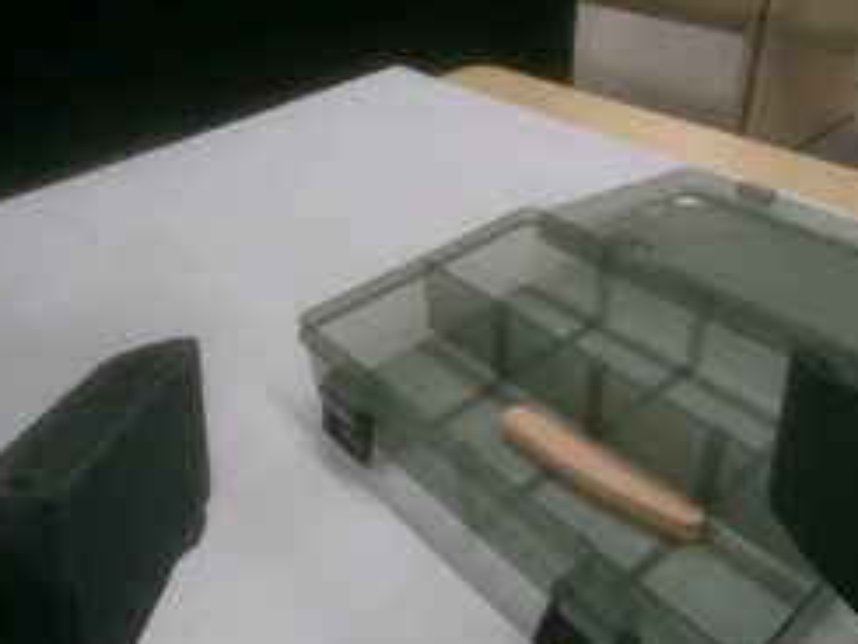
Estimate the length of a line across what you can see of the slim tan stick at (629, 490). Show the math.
Physical size ≈ 7.7 cm
Edge pixels: (505, 420), (700, 530)
Size in pixels = sqrt((700 - 505)^2 + (530 - 420)^2) = 224 px
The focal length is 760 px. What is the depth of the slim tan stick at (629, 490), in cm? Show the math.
Distance = focal length * physical size / size in pixels = 760 * 7.7 / 224 = 26.1 cm
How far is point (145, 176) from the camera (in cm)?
50.9
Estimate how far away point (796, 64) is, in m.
1.611
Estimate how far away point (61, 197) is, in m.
0.492
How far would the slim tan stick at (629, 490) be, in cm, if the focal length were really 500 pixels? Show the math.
Distance = focal length * physical size / size in pixels = 500 * 7.7 / 224 = 17.2 cm
